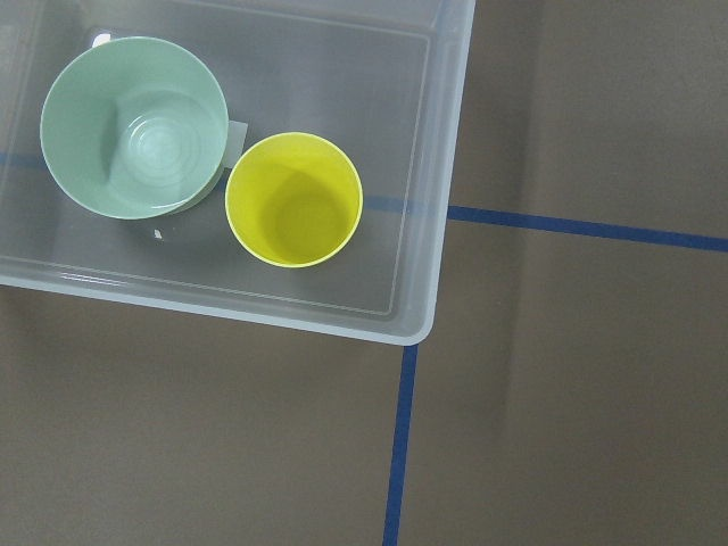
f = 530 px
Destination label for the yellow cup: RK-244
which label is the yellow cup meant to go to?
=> The yellow cup should go to RK-244.
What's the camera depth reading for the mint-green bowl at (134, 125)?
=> 37.8 centimetres
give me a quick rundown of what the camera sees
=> A translucent plastic bin sits at the upper left, holding a pale green bowl or cup and a smaller yellow cup. The surface underneath is a plain grey-brown with dark blue lines running across it. The right side and bottom of the view are otherwise empty.
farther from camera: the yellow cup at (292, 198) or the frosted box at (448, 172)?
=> the yellow cup
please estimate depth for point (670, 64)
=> 38.7 centimetres
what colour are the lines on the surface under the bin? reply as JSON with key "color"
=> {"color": "blue"}
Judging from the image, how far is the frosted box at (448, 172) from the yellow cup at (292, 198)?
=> 12.8 centimetres
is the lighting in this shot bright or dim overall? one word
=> Dim
